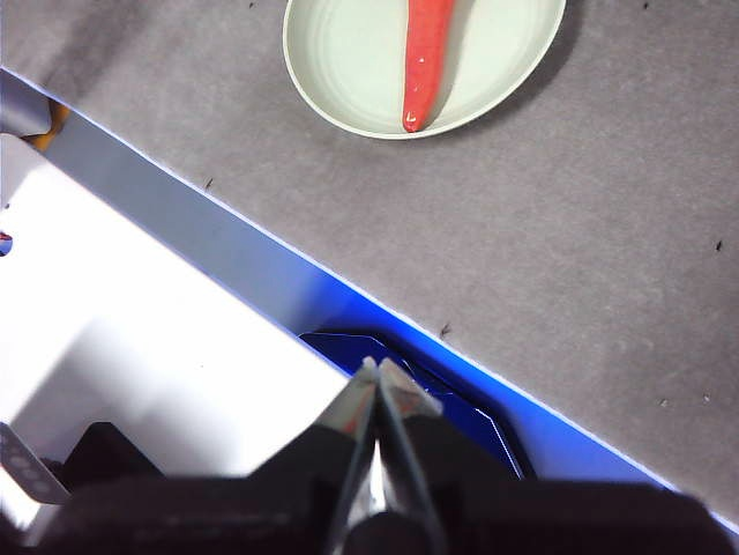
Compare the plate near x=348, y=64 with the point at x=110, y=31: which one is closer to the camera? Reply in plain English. The plate near x=348, y=64, by the look of it.
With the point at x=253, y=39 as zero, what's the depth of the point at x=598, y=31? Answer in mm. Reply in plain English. Depth difference is -82 millimetres.
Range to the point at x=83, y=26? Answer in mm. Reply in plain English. Close to 484 millimetres.
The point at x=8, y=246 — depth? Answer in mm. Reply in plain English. Roughly 457 millimetres.
